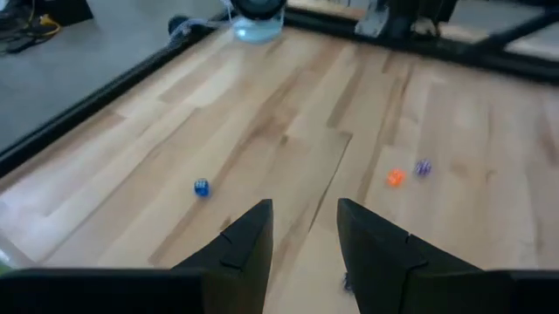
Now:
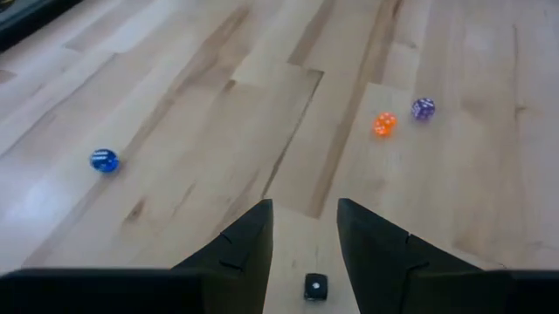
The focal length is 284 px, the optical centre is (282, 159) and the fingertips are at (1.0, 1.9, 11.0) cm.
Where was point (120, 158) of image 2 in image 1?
[211, 187]
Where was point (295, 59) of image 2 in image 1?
[331, 123]
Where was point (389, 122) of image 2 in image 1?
[399, 176]
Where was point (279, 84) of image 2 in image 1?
[320, 141]
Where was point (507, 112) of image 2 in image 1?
[481, 175]
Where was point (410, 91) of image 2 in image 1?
[414, 154]
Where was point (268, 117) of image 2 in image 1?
[314, 165]
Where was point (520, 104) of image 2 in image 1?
[490, 169]
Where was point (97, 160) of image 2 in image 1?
[199, 186]
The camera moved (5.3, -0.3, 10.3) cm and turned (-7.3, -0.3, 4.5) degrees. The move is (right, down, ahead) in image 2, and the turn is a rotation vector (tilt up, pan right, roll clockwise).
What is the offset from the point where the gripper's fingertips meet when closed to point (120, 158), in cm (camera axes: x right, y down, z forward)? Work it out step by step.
Same point in image 1: (211, 187)
Lens distortion: small
With the camera's turn undone = (211, 187) rotated by (7.3, 0.3, -4.5) degrees = (214, 156)
Disparity in x = 214 - 120 = 94 px
Pixels from centre = 214 - 282 = -68 px
Depth = (focal length * move right - pixels from centre * move ahead) / disparity = (284 * 5.3 - (-68) * 10.3) / 94 = (1505.2 - (-700.4)) / 94 = 2205.6 / 94 = 23.5 cm
Right of the camera = (x - centre x) * depth / focal length = (120 - 282) * 23.5 / 284 = -13.4 cm
Down from the camera = (y - centre y) * depth / focal length = (158 - 159) * 23.5 / 284 = -0.1 cm
Offset = (right, down, depth) - fingertips = (-13.4, -0.1, 23.5) - (1.0, 1.9, 11.0) = (-14.4, -2.0, 12.5) cm
If I closed now, would that point be between the fingertips? no
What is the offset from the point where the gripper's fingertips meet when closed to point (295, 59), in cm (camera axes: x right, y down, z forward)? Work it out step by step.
Same point in image 1: (331, 123)
Lens distortion: small
With the camera's turn undone = (331, 123) rotated by (7.3, 0.3, -4.5) degrees = (329, 81)
Disparity in x = 329 - 295 = 34 px
Pixels from centre = 329 - 282 = 47 px
Depth = (focal length * move right - pixels from centre * move ahead) / disparity = (284 * 5.3 - 47 * 10.3) / 34 = (1505.2 - 484.1) / 34 = 1021.1 / 34 = 30.0 cm
Right of the camera = (x - centre x) * depth / focal length = (295 - 282) * 30.0 / 284 = 1.4 cm
Down from the camera = (y - centre y) * depth / focal length = (59 - 159) * 30.0 / 284 = -10.6 cm
Offset = (right, down, depth) - fingertips = (1.4, -10.6, 30.0) - (1.0, 1.9, 11.0) = (0.4, -12.5, 19.0) cm
If I closed now, would that point be between the fingertips? no
